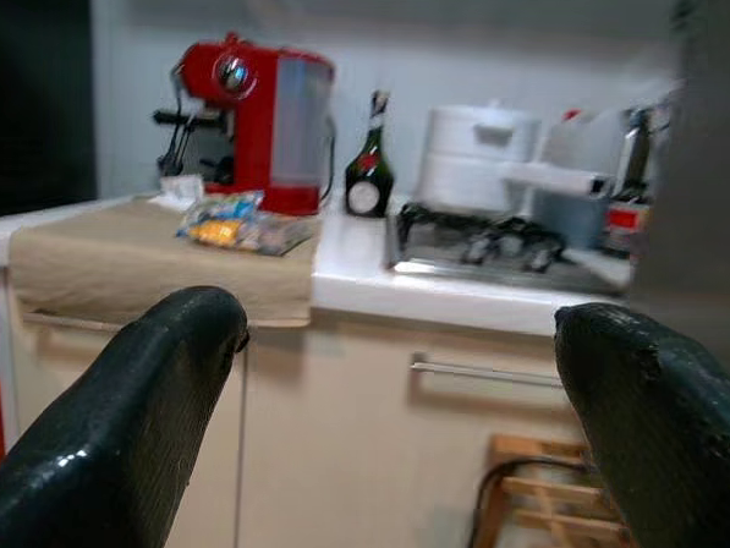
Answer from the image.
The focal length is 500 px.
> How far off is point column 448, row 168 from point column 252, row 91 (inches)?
13.6
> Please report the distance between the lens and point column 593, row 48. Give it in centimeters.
95.7
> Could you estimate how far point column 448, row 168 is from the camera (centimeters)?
81.3
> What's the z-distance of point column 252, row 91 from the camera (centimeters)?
80.4
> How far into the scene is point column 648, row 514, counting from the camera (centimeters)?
7.2
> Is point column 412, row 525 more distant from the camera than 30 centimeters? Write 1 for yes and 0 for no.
1
